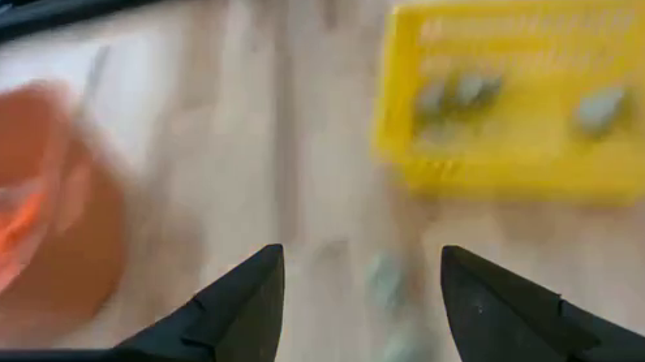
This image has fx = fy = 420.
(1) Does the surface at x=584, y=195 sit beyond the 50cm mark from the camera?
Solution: No.
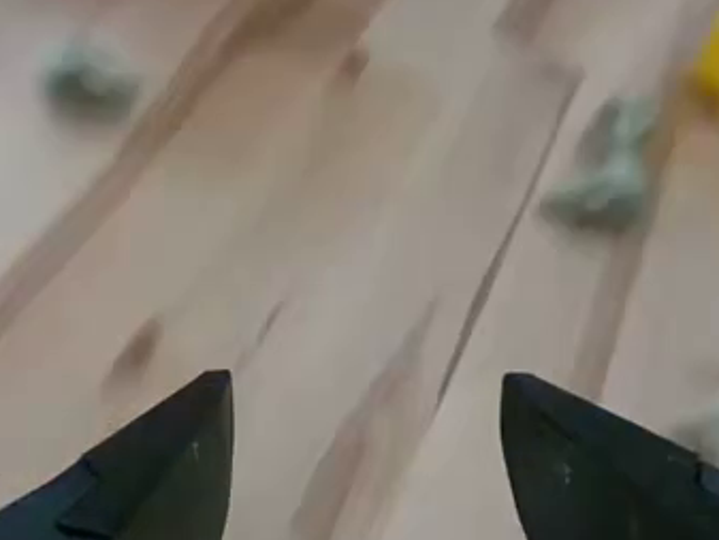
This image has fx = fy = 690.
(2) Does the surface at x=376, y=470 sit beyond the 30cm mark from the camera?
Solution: No.
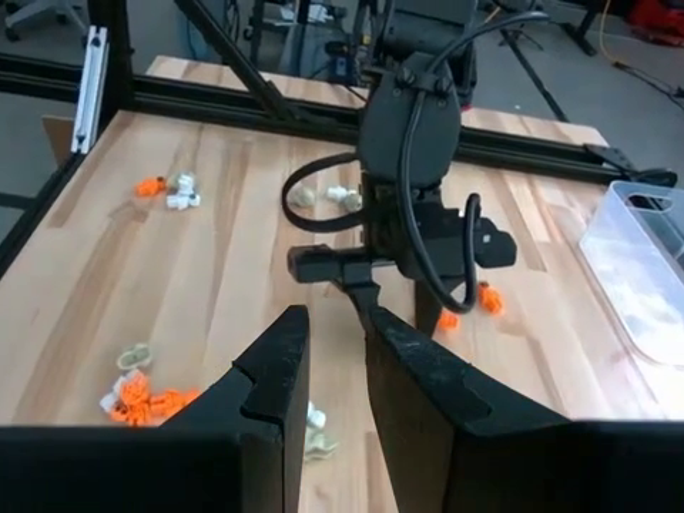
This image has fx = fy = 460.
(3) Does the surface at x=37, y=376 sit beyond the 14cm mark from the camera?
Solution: Yes.
